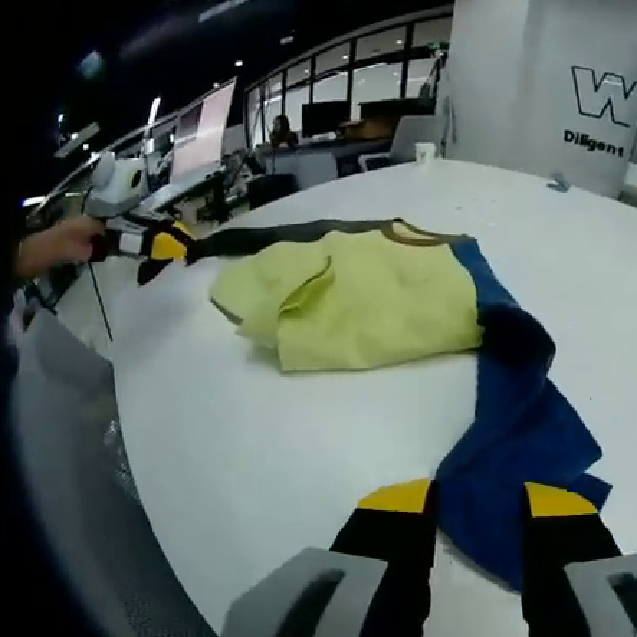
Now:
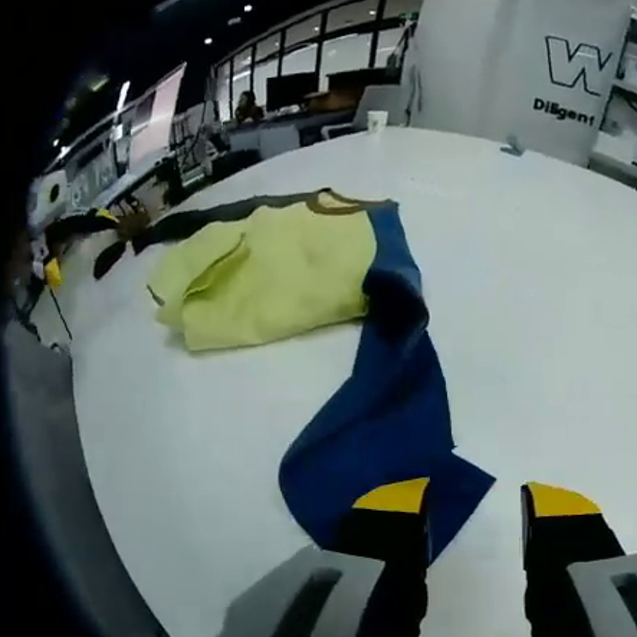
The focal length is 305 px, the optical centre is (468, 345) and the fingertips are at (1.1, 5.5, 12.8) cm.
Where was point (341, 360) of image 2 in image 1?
[464, 387]
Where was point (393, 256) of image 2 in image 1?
[490, 290]
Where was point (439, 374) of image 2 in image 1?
[568, 409]
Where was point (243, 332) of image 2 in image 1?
[347, 355]
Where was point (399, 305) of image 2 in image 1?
[520, 338]
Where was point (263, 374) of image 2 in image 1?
[380, 399]
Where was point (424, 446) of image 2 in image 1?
[564, 476]
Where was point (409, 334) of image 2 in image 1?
[536, 367]
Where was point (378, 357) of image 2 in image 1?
[504, 388]
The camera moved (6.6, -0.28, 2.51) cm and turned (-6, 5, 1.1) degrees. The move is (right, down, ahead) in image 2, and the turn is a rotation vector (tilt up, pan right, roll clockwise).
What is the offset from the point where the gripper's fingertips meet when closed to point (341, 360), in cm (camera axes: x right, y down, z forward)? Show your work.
Match in image 1: (464, 387)
Lens distortion: too large to triangulate
Depth by eye ≈ 20.1 cm
Right of the camera ≈ -8.9 cm
Down from the camera ≈ 1.0 cm
From the fingertips = (right, down, depth) − fingertips = (-8.9, 1.0, 20.1) − (1.1, 5.5, 12.8) = (-10.0, -4.5, 7.3) cm
Between the fingers? no
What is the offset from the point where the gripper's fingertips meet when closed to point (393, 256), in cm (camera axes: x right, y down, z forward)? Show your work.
Match in image 1: (490, 290)
Lens distortion: too large to triangulate
Depth by eye ≈ 28.0 cm
Right of the camera ≈ -7.3 cm
Down from the camera ≈ -8.6 cm
From the fingertips = (right, down, depth) − fingertips = (-7.3, -8.6, 28.0) − (1.1, 5.5, 12.8) = (-8.4, -14.1, 15.2) cm
Between the fingers? no
